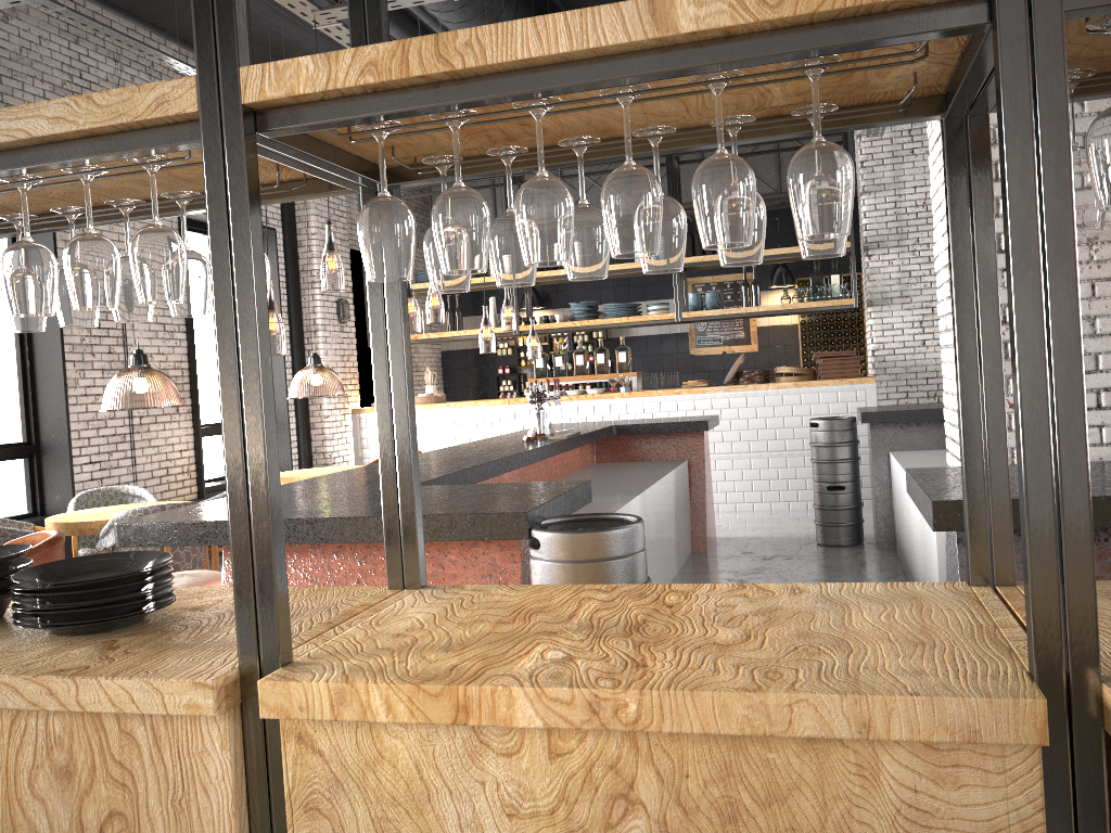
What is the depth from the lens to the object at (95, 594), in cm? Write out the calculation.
Edge pixels: (19, 605), (171, 583)
True size parallel to the image plane ≈ 32.1 cm
Size in the image = √((171 − 19)² + (605 − 583)²) = 154 px
Focal length ≈ 960 px
Distance from the camera = focal length × true size ÷ size in the image = 960 × 32.1 ÷ 154 = 200.1 cm
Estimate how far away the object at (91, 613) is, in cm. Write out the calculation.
Edge pixels: (11, 622), (173, 602)
True size parallel to the image plane ≈ 34.0 cm
Size in the image = √((173 − 11)² + (622 − 602)²) = 163 px
Distance from the camera = focal length × true size ÷ size in the image = 960 × 34.0 ÷ 163 = 200.2 cm
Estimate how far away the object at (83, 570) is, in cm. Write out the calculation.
Edge pixels: (13, 578), (173, 561)
True size parallel to the image plane ≈ 33.5 cm
Size in the image = √((173 − 13)² + (578 − 561)²) = 161 px
Distance from the camera = focal length × true size ÷ size in the image = 960 × 33.5 ÷ 161 = 199.8 cm
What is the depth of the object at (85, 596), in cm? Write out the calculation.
Edge pixels: (17, 603), (173, 578)
True size parallel to the image plane ≈ 32.9 cm
Size in the image = √((173 − 17)² + (603 − 578)²) = 158 px
Distance from the camera = focal length × true size ÷ size in the image = 960 × 32.9 ÷ 158 = 199.9 cm
